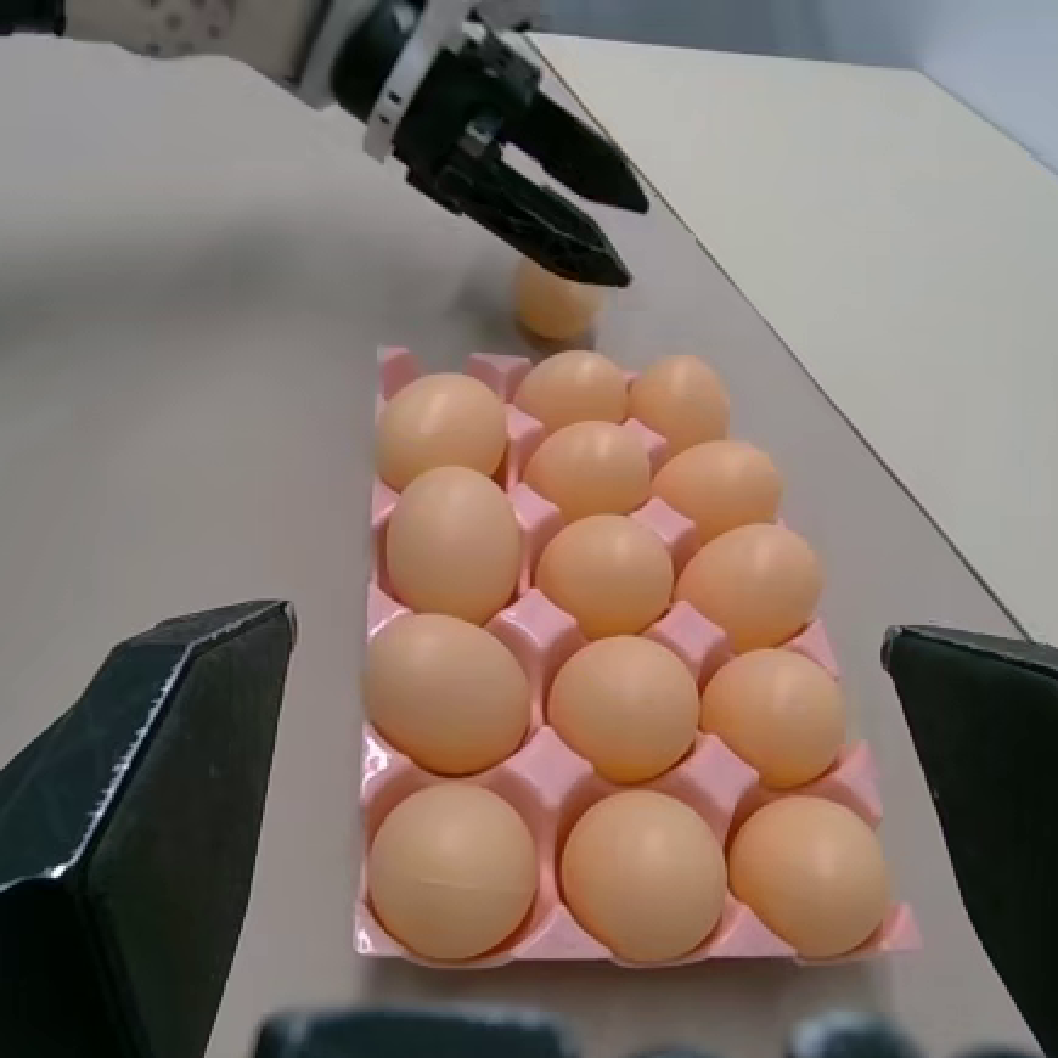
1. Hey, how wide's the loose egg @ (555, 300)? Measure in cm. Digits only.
3.7
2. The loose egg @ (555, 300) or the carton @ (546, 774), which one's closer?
carton
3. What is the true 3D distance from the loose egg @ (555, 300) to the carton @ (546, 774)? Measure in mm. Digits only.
239
